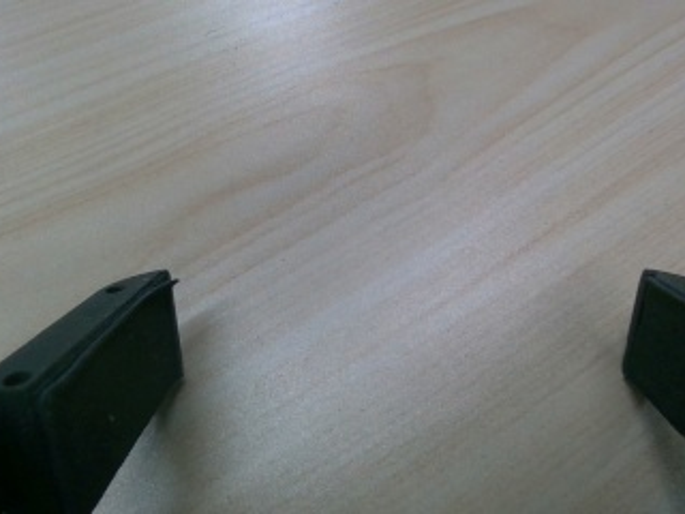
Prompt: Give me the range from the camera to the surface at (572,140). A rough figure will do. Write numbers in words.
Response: one hundred twenty-three millimetres

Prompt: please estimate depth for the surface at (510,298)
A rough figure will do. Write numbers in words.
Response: one hundred three millimetres

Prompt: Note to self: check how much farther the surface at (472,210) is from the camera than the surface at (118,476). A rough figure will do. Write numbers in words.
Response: twenty-four millimetres

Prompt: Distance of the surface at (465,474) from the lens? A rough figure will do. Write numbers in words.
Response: eighty-seven millimetres

